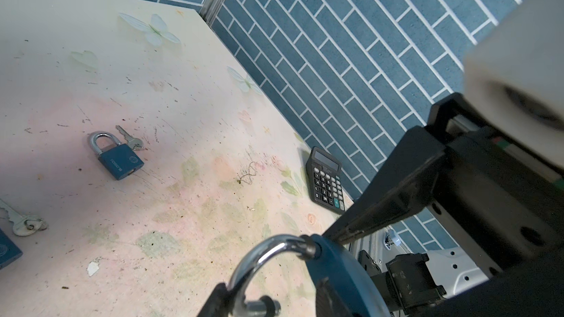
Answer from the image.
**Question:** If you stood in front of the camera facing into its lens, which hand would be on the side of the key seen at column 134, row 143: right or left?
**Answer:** right

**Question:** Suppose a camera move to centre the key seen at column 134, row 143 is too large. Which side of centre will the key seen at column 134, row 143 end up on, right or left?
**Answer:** right

